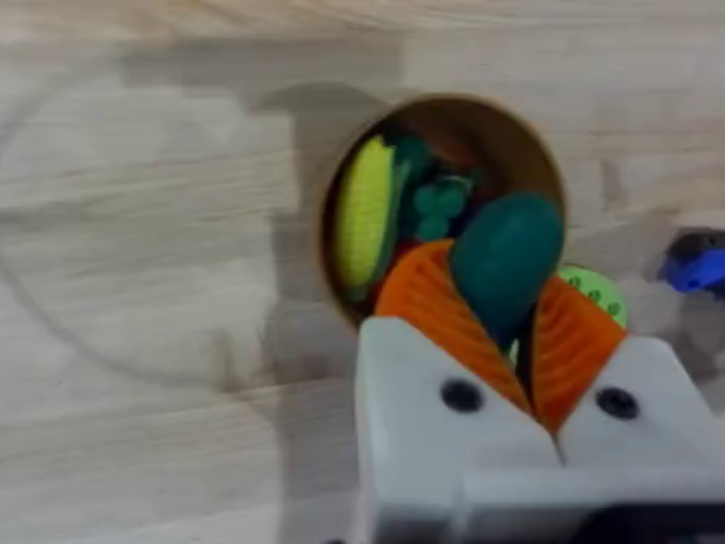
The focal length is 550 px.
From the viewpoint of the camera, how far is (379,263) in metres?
0.292

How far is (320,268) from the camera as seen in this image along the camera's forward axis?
0.293 meters

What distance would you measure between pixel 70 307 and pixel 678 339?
441mm

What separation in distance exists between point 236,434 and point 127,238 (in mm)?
150

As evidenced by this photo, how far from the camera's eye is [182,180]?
0.353 m

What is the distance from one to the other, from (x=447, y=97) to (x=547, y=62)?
0.481ft

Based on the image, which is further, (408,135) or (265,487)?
(265,487)

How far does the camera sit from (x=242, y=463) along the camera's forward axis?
374 mm

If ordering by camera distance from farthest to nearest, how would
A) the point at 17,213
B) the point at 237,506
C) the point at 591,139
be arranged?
the point at 591,139 → the point at 237,506 → the point at 17,213

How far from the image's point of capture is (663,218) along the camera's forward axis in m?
0.424

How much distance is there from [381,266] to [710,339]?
305mm

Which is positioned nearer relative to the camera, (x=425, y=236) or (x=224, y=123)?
(x=425, y=236)

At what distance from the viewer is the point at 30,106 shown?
331 mm

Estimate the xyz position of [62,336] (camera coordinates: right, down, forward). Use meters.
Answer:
(-0.192, 0.041, 0.344)

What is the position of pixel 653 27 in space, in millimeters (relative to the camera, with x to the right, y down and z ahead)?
(211, -177, 410)

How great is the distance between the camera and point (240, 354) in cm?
36.8

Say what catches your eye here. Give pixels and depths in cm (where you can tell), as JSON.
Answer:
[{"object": "bucket", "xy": [444, 204], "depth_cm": 29.9}, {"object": "vegetable", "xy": [506, 260]}]

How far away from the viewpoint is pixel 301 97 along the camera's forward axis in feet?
1.193
